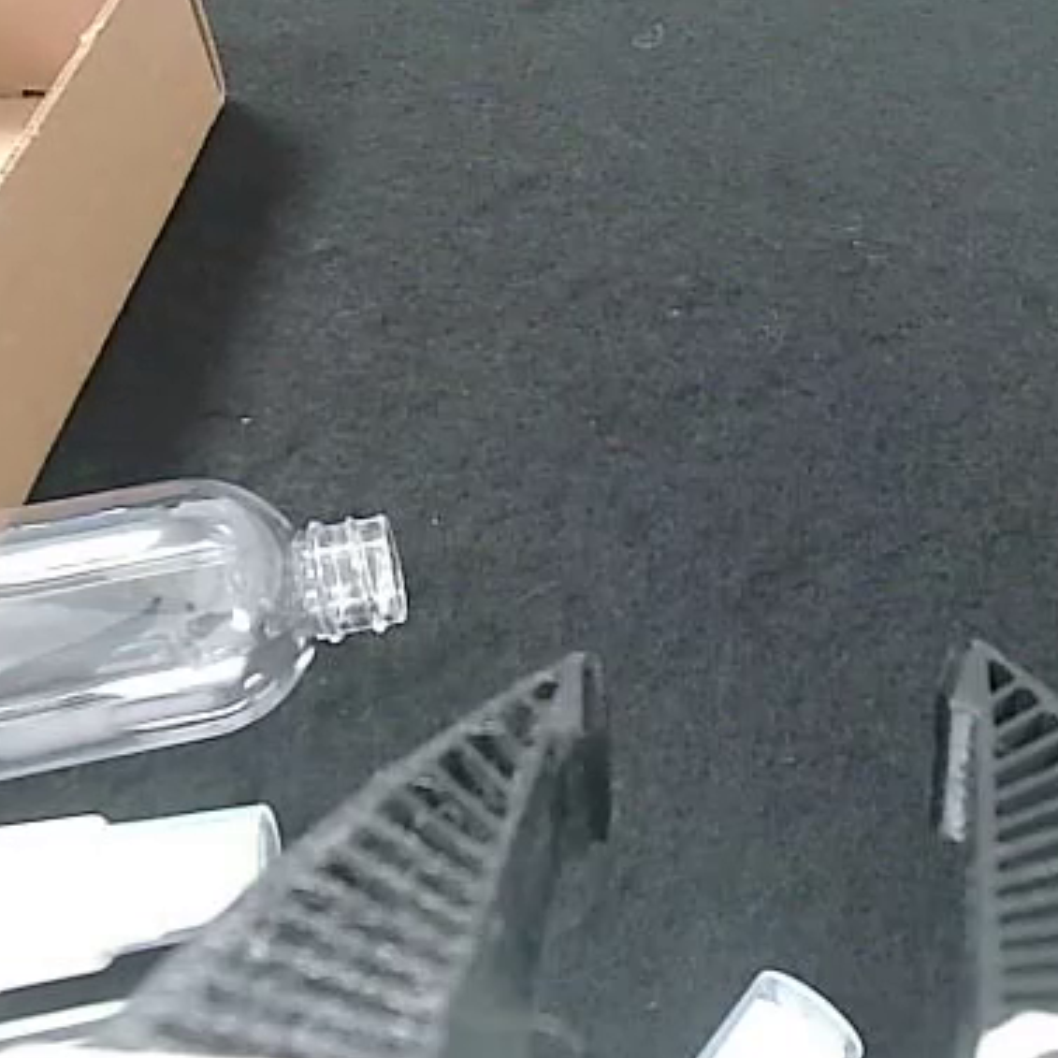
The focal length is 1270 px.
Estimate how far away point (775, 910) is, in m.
0.19
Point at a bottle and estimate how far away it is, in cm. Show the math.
Location: (40, 638)
Endpoints: (76, 500), (122, 752)
Size in pixels = √((122 − 76)² + (752 − 500)²) = 256 px
Real size ≈ 3.9 cm
Depth = focal length × real size ÷ size in pixels = 1270 × 3.9 ÷ 256 = 19.3 cm
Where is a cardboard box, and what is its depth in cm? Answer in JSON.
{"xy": [35, 164], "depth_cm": 23.2}
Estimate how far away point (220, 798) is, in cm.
20.4
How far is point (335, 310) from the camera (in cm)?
26.6
